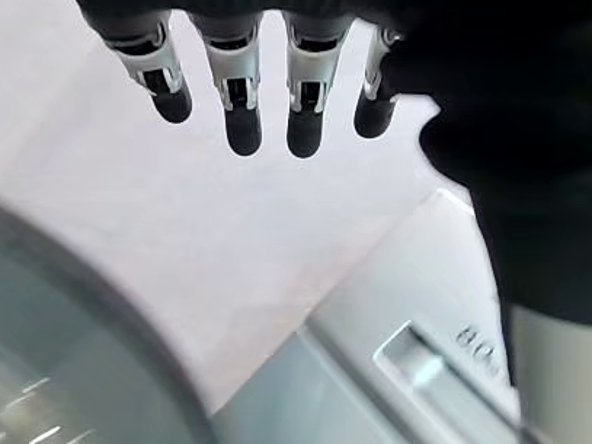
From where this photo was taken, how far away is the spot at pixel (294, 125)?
about 17.4 cm
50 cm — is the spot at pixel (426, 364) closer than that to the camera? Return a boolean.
true
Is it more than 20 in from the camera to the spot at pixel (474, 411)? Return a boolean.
false
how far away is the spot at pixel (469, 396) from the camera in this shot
about 28.4 cm
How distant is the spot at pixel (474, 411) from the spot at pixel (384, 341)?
about 6.6 cm
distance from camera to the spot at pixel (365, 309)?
about 31.3 cm
